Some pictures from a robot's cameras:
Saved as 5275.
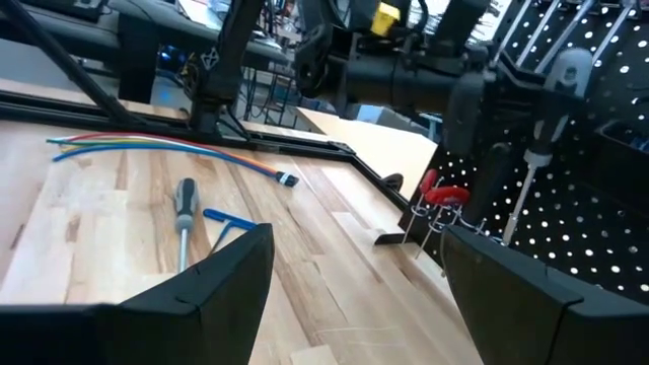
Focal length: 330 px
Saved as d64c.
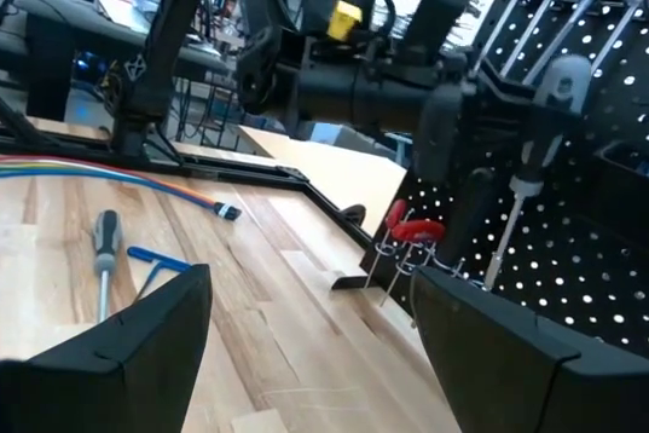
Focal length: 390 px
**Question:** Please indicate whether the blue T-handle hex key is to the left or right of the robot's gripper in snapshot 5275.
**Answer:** left

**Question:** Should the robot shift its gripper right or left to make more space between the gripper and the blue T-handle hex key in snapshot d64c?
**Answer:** right

